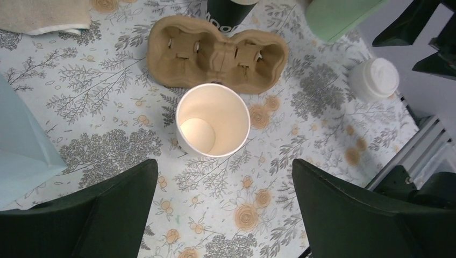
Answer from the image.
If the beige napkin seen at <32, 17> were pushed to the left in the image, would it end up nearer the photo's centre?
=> no
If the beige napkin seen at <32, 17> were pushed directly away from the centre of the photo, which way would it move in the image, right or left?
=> left
